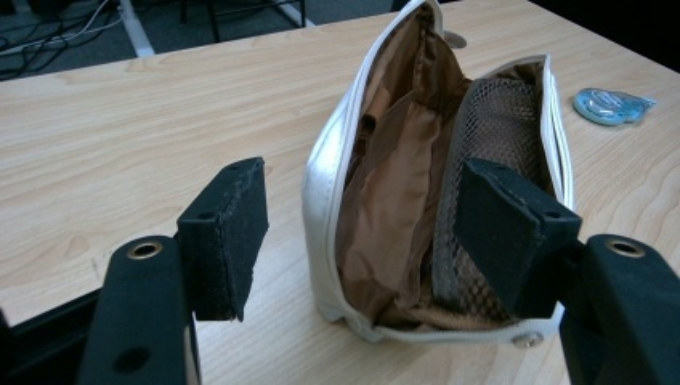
How far is the pouch from me, looking through this camera? Use cm. Digits only. 24.7
How far back from the lens is the dispenser? Use cm. Digits only. 35.2
